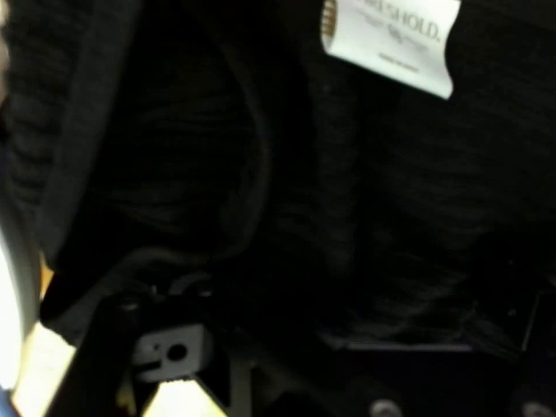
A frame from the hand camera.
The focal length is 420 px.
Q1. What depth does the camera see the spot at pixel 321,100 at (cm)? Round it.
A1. 13 cm

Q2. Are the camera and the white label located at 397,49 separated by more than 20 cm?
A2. no

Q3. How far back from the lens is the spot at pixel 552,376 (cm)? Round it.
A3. 8 cm

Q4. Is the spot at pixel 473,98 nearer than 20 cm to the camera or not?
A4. yes

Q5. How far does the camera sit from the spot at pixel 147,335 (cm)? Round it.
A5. 10 cm

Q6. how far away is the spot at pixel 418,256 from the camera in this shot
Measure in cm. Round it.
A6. 14 cm

